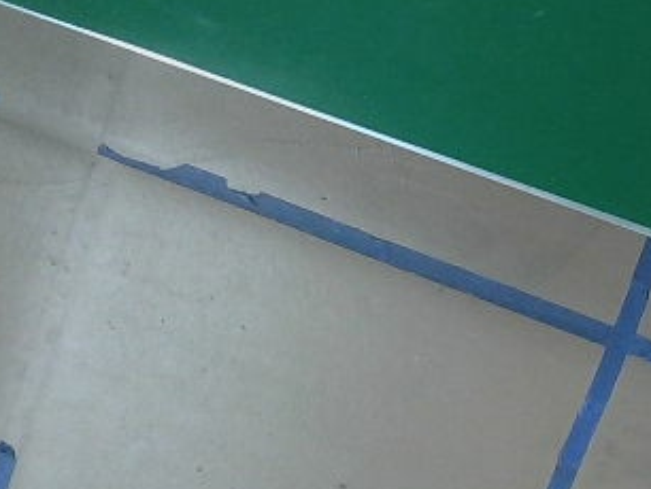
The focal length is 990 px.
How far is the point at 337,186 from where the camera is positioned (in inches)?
17.79

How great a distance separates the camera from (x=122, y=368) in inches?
18.83

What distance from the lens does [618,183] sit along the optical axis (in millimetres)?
356

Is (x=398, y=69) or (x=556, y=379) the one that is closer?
(x=398, y=69)

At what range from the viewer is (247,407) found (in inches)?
18.41

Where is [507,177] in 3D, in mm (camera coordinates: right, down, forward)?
(67, -25, 364)

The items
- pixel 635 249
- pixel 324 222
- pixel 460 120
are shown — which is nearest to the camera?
pixel 460 120

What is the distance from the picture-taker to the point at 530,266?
43.7cm

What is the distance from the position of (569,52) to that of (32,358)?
0.942 feet

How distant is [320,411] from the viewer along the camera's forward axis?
0.461 metres

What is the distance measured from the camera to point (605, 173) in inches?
14.04

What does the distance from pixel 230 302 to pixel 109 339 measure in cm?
6.0

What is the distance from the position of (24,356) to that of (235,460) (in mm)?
110

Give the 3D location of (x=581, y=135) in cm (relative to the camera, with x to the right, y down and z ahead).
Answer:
(9.4, -4.1, 35.8)

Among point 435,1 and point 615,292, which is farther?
point 615,292

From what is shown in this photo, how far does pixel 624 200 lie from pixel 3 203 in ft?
0.939

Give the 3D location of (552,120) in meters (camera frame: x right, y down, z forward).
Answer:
(0.083, -0.046, 0.360)

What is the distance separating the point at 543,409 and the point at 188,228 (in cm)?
18.2

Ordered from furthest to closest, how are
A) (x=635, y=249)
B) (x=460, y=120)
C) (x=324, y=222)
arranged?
(x=324, y=222) > (x=635, y=249) > (x=460, y=120)

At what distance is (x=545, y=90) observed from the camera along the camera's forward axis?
36.0cm

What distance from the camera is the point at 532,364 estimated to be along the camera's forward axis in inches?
17.29

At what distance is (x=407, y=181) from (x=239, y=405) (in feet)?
0.428
